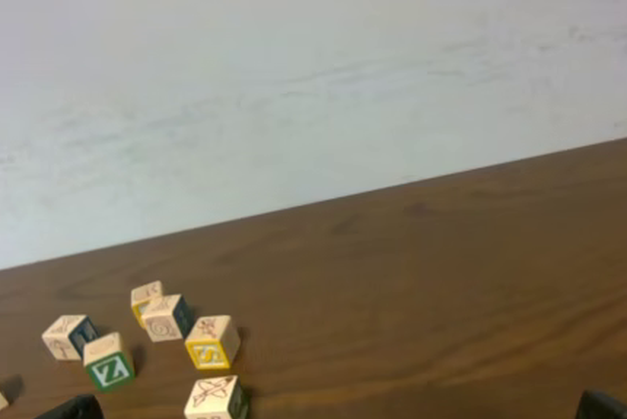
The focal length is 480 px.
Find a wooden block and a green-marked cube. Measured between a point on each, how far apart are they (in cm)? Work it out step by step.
Wooden block: at (212, 342), depth: about 36.6 cm
Green-marked cube: at (108, 362), depth: about 37.0 cm
Gap in the image plane: about 8.4 cm
Depth gap = 37.0 - 36.6 = 0.4 cm
Total distance = sqrt(gap in the image plane^2 + depth gap^2) = sqrt(8.4^2 + 0.4^2) = 8.4 cm
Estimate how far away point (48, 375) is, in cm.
41.3
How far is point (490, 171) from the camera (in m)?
0.587
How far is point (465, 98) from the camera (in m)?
0.551
